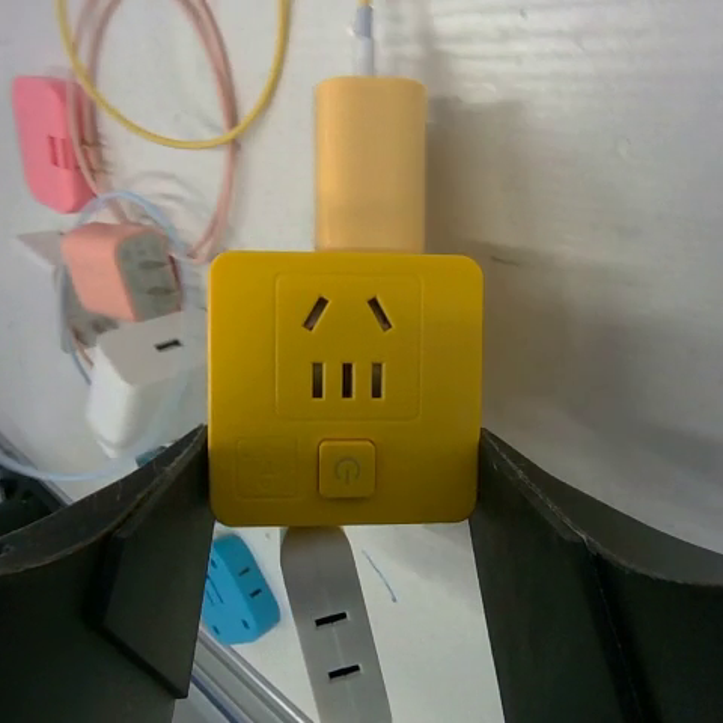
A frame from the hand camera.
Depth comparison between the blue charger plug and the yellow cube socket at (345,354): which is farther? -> blue charger plug
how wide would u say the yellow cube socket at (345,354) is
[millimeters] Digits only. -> 57
